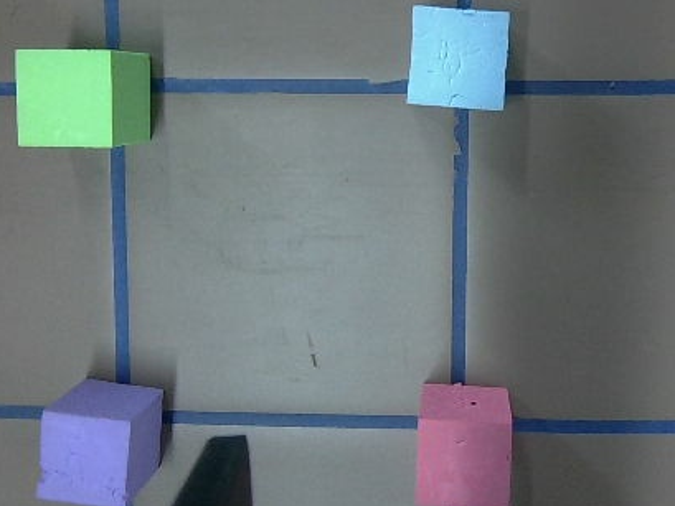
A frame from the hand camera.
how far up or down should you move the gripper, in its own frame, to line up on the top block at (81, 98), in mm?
up: 69 millimetres

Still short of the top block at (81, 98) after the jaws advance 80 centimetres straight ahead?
no

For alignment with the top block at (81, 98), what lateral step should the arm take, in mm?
left: 222 millimetres

